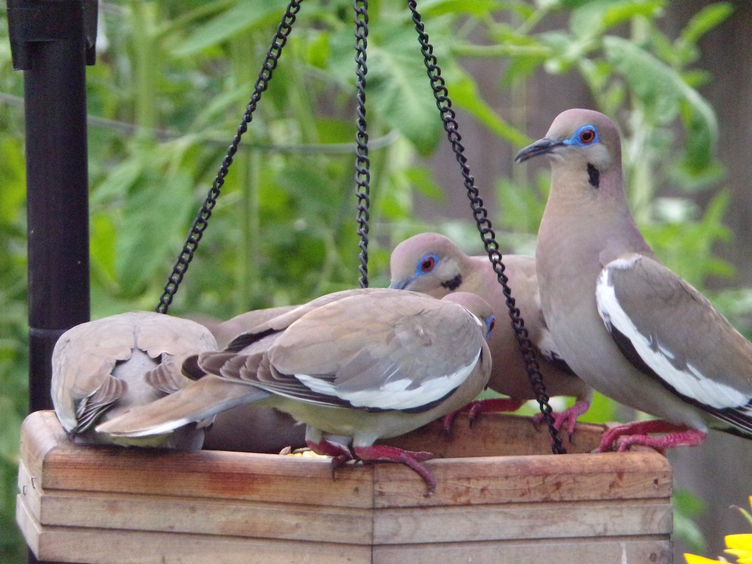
Roughly how much farther back than the wooden slat at [189, 471] is the spot at [58, 84]? Say it as you would aloud.

six inches

How far into the scene is the white-winged dove at [343, 372], counting from the camera? Say it as you would aloud.

thirty-four inches

Please estimate how far the white-winged dove at [343, 372] lies from the wooden slat at [189, 471]. Say it as you would aloud.

four inches

Report the point-to-point distance between the spot at [673, 402] and the spot at [184, 336]. Say it as you would aloud.

fourteen inches

What's the depth of the spot at [583, 468] in this frame? Say it as you would aloud.

thirty-five inches

